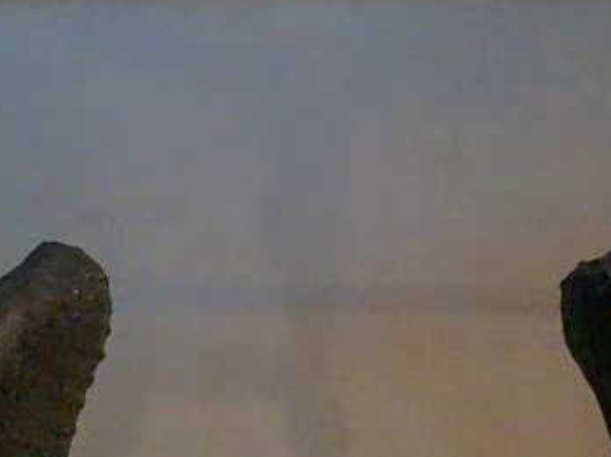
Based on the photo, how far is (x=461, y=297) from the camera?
9.27 inches

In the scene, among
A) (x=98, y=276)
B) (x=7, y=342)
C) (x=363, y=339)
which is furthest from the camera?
(x=363, y=339)

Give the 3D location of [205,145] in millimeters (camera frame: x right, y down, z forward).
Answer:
(-28, -24, 197)

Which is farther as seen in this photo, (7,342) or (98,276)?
(98,276)

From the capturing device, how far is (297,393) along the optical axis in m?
0.28

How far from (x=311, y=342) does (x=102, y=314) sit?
0.555 feet

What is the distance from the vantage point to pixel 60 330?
0.08 m

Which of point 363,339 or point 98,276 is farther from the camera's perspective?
point 363,339

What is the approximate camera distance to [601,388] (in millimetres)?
93

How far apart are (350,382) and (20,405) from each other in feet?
0.70

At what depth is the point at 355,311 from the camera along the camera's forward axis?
244 millimetres

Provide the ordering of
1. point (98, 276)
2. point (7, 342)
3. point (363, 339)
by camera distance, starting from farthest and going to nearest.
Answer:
1. point (363, 339)
2. point (98, 276)
3. point (7, 342)

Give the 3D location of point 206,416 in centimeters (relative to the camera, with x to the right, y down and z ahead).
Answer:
(-4.2, 8.1, 29.9)

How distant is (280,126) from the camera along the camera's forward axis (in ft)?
0.63

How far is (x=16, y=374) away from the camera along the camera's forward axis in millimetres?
70

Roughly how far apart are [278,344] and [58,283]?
0.18 meters

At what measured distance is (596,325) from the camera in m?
0.09

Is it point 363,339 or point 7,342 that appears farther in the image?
point 363,339

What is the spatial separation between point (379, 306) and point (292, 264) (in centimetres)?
3.6

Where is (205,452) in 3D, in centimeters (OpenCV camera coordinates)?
(-4.7, 10.4, 32.4)

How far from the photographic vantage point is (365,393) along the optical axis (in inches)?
11.04

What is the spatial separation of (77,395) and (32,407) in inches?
0.50

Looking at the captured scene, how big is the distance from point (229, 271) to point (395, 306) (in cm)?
5.9
